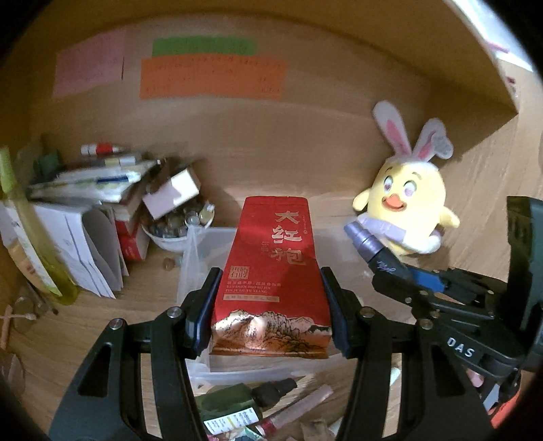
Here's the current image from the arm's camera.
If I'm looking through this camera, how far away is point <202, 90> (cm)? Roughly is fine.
I'd say 24 cm.
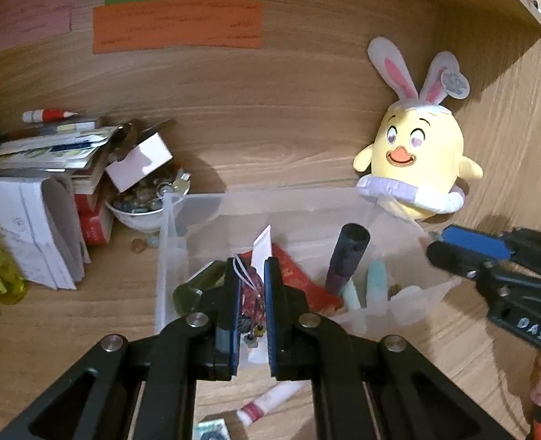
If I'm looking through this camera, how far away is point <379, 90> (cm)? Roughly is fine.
I'd say 39 cm.
